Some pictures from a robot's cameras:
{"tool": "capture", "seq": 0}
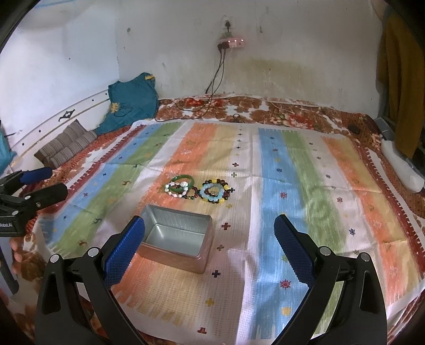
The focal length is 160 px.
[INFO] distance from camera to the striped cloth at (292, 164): 51.1 centimetres.
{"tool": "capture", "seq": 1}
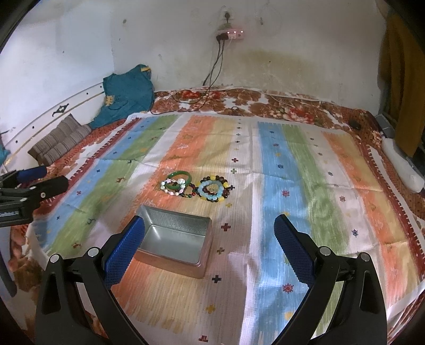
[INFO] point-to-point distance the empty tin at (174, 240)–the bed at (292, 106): 90.2 centimetres.
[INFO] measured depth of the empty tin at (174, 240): 30.0 centimetres.
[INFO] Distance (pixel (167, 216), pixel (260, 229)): 19.0 centimetres.
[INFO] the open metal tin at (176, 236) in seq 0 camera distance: 32.3 centimetres.
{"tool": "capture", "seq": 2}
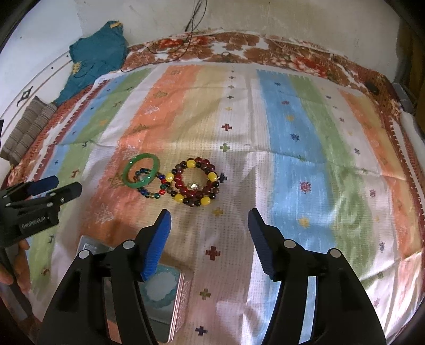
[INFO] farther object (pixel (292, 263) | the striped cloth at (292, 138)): The striped cloth at (292, 138).
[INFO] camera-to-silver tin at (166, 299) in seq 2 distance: 16.2 centimetres.
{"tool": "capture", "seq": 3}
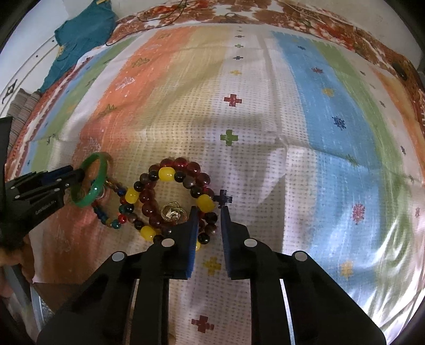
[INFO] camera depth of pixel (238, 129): 15.5 centimetres.
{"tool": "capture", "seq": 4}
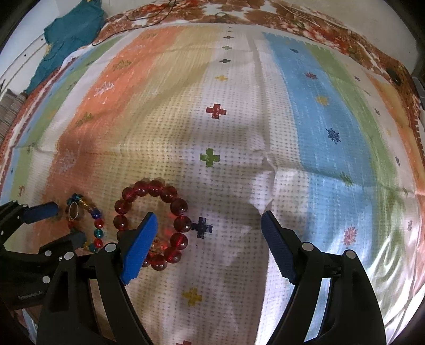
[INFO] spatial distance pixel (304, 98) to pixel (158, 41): 31.2 centimetres.
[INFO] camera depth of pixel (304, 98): 17.2 centimetres.
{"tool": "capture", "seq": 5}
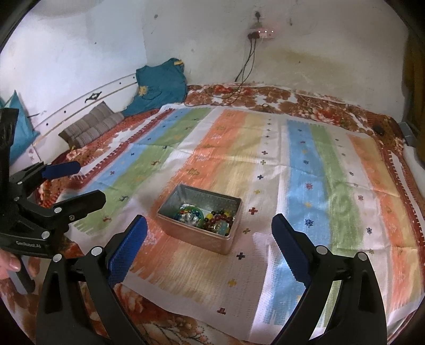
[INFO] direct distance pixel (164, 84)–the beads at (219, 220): 104.8 centimetres.
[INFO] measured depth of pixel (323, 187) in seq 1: 39.4 centimetres.
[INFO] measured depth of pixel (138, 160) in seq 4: 14.2 centimetres.
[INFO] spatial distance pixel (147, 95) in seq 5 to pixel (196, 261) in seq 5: 103.9 centimetres.
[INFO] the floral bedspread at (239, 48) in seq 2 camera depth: 55.5 centimetres.
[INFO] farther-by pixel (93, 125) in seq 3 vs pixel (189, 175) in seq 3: 5.7 centimetres.
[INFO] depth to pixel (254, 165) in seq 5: 46.9 centimetres.
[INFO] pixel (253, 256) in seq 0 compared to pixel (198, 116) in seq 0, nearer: Pixel (253, 256) in seq 0.
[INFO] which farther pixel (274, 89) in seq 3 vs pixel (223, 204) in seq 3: Pixel (274, 89) in seq 3.
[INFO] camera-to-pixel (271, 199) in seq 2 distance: 23.2 centimetres.
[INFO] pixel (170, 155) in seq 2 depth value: 28.7 centimetres.
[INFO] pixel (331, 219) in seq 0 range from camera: 32.3 centimetres.
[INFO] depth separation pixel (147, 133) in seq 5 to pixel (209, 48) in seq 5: 21.4 centimetres.
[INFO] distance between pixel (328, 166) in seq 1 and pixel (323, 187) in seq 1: 12.5 centimetres.
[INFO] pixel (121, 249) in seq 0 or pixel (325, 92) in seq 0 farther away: Pixel (325, 92) in seq 0.
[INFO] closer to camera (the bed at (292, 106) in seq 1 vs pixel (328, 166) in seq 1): Pixel (328, 166) in seq 1.
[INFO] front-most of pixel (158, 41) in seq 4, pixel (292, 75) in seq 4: Pixel (292, 75) in seq 4.
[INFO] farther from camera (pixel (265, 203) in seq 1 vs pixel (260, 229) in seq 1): Pixel (265, 203) in seq 1.
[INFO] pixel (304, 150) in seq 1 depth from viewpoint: 54.1 centimetres.
